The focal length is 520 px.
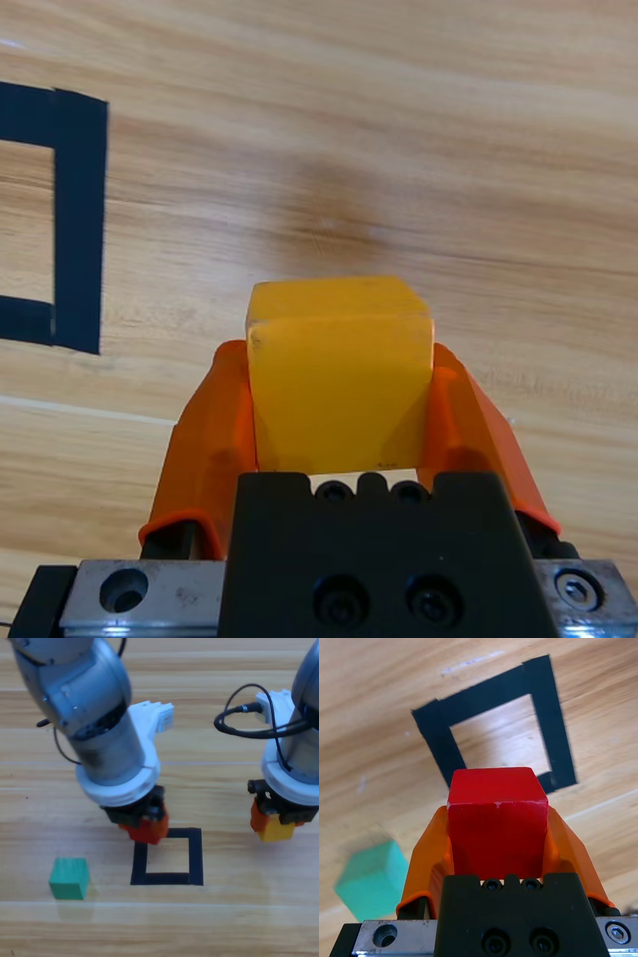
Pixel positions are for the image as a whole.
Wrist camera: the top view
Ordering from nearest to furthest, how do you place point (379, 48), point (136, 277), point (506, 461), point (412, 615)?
point (412, 615) → point (506, 461) → point (379, 48) → point (136, 277)

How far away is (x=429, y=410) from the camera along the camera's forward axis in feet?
0.394

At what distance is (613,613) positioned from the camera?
0.233ft

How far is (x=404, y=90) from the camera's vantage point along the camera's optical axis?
0.188 meters

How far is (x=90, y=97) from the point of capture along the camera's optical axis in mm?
186

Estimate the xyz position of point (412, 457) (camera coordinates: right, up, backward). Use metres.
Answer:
(0.023, -0.033, -0.126)

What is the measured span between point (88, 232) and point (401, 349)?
146 mm

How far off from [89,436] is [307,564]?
202 millimetres

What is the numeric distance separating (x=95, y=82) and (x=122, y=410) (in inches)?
5.29

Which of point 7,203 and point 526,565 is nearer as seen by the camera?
point 526,565

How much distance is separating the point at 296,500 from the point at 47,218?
17.5cm

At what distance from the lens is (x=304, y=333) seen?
11.1cm

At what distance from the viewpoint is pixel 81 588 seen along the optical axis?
6.9 cm

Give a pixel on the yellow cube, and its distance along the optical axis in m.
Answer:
(339, 372), 0.115 m

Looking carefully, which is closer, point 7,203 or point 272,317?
point 272,317

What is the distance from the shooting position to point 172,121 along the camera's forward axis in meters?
0.190

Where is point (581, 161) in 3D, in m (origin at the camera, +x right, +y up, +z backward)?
(0.099, 0.060, -0.198)

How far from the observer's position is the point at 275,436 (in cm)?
12.0
